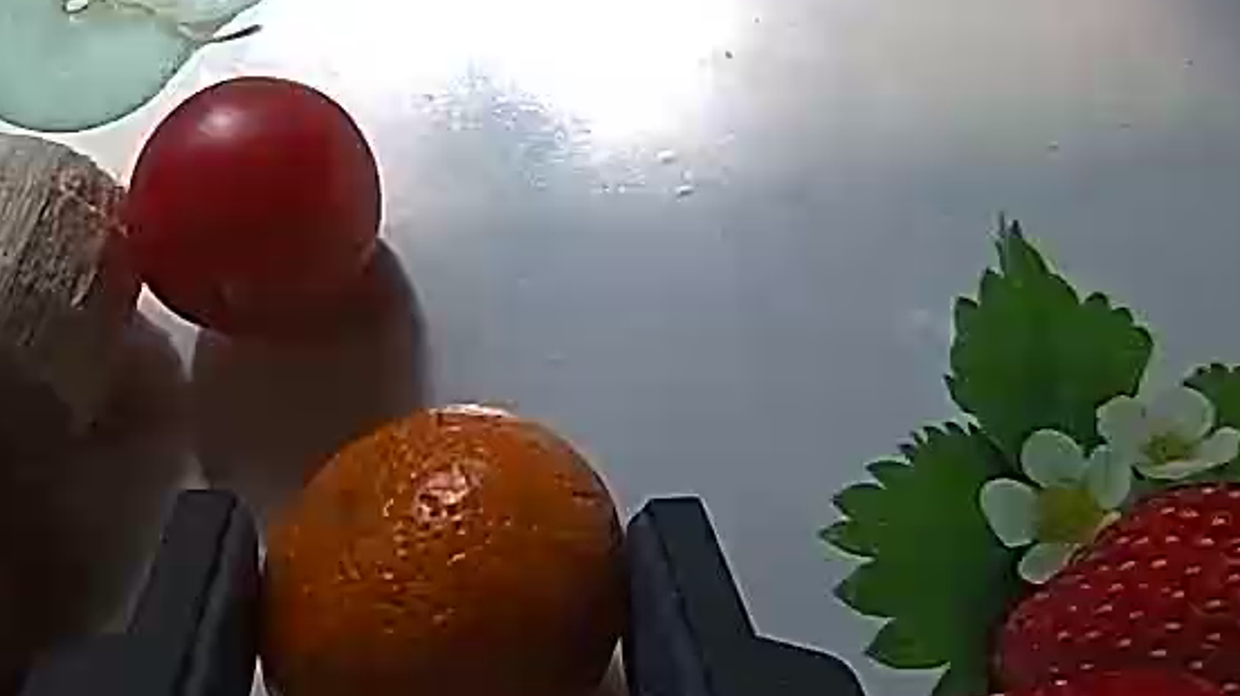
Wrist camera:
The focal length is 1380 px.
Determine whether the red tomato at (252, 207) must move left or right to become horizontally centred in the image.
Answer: Right.
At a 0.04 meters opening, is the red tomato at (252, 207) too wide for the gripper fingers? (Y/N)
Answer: N.
